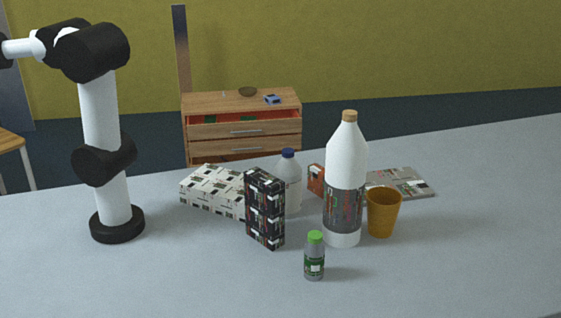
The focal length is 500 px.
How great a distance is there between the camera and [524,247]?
1125 mm

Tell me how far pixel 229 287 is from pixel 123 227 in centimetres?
29.7

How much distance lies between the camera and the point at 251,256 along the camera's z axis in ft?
3.597

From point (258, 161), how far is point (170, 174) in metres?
0.255

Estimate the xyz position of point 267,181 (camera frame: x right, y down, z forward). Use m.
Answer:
(-0.027, 0.048, 1.052)

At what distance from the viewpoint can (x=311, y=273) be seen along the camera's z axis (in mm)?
1019

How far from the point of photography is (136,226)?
1142 millimetres

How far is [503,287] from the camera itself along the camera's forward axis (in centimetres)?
101.5

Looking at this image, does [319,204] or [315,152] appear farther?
[315,152]

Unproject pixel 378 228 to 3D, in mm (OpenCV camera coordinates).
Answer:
(221, 158, 1137)

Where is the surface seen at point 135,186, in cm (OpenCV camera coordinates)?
(-39.1, 7.4, 134.9)

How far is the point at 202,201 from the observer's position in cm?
124.3

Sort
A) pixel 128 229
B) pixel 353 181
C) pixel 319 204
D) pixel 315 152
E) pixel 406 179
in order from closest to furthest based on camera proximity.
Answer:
pixel 353 181
pixel 128 229
pixel 319 204
pixel 406 179
pixel 315 152

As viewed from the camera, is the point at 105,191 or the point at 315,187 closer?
the point at 105,191

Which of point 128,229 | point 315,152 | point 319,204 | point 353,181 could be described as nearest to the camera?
point 353,181

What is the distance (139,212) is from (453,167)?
2.869 feet

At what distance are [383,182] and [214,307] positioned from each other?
0.596m

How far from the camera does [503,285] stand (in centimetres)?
102.0

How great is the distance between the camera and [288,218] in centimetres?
121.7

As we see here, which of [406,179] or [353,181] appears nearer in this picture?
[353,181]

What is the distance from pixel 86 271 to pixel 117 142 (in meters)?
0.279

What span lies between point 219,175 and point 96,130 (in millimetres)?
362

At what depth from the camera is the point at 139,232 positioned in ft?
3.793
